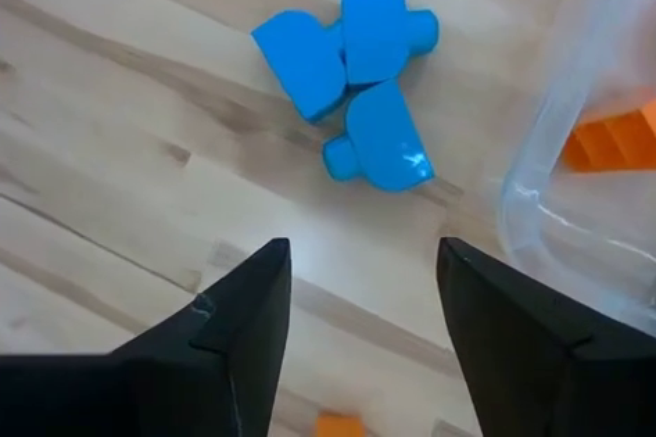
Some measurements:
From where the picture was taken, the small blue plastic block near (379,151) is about 270 mm away.
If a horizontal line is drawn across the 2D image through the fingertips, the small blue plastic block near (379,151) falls above it.
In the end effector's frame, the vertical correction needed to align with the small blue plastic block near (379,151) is 21 mm down.
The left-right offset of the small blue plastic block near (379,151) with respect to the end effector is 17 mm right.
